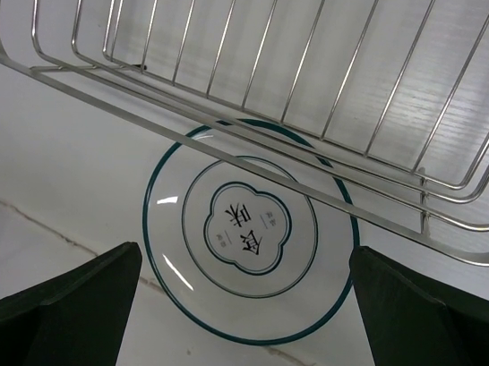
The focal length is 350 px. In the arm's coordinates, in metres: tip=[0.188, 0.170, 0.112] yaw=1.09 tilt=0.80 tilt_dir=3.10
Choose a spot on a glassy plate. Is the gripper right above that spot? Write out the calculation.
Glassy plate: at (247, 242)
Going straight down, the gripper lands at: (310, 209)
Gap right in the image: about -0.050 m
Gap up in the image: about -0.029 m
Image right, in the arm's axes = (cos(yaw), sin(yaw)) = (cos(1.09), sin(1.09)) = (0.462, 0.887)
Image up, in the arm's axes = (-sin(yaw), cos(yaw)) = (-0.887, 0.462)
Move = gap right * image right + gap up * image up = -0.050 * (0.462, 0.887) + (-0.029) * (-0.887, 0.462) = (0.003, -0.058) m
Target = tip + move = (0.188, 0.170) + (0.003, -0.058) = (0.191, 0.112) m
Distance to move = sqrt(0.003^2 + (-0.058)^2) = 0.058 m
Lined up (within 0.02 m)? 0.058 >= 0.02, so no
